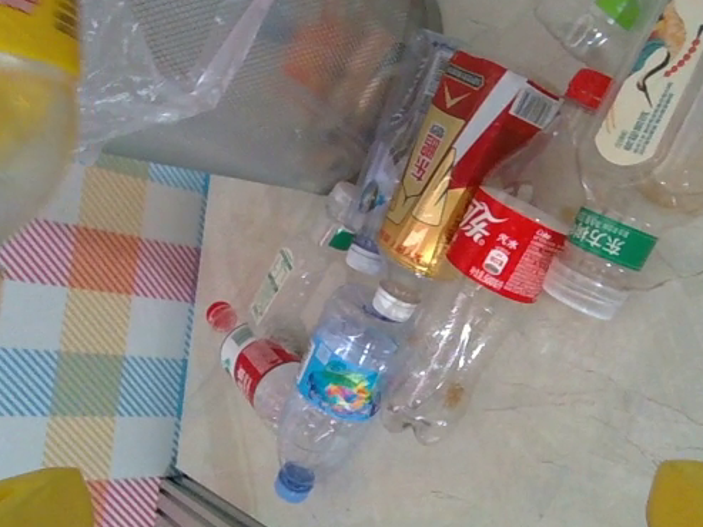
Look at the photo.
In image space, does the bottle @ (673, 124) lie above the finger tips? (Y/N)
Y.

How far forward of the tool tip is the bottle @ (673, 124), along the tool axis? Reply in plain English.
Looking down the gripper's axis, the fingertips are behind the bottle @ (673, 124) by 17.7 centimeters.

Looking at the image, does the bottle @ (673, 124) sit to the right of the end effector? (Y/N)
Y.

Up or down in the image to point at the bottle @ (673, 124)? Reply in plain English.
In the wrist camera image, pointing straight at the bottle @ (673, 124) requires the gripper to move up.

